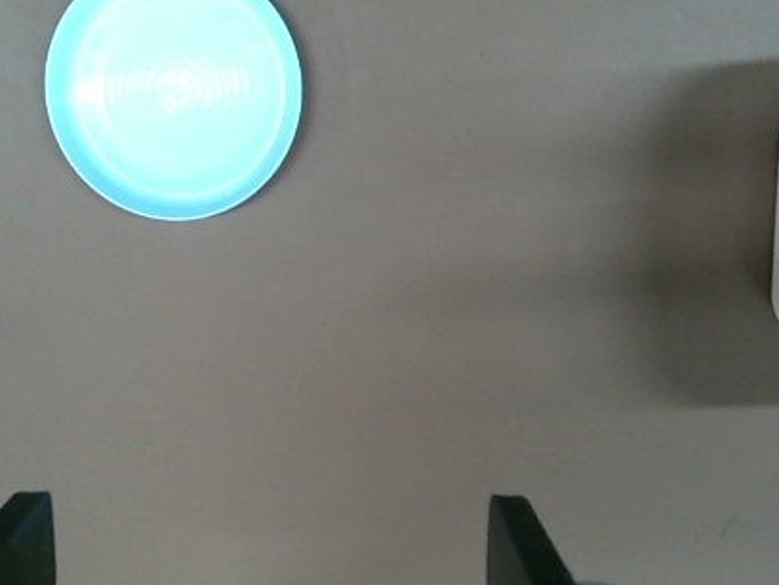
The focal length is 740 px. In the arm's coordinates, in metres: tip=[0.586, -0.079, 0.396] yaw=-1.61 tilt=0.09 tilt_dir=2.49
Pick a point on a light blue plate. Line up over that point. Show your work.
Light blue plate: at (172, 77)
Where the gripper would land: (330, 255)
Gap right in the image ≈ -0.110 m
Gap up in the image ≈ 0.134 m
Image right, in the arm's axes = (cos(yaw), sin(yaw)) = (cos(-1.61), sin(-1.61)) = (-0.039, -0.999)
Image up, in the arm's axes = (-sin(yaw), cos(yaw)) = (0.999, -0.039)
Move = gap right × image right + gap up × image up = -0.110 × (-0.039, -0.999) + 0.134 × (0.999, -0.039) = (0.138, 0.105) m
New position = tip + move = (0.586, -0.079) + (0.138, 0.105) = (0.724, 0.026) m
Distance to move = √(0.138² + 0.105²) = 0.173 m
Lined up to begin with (within 0.02 m)? 0.173 ≥ 0.02, so no
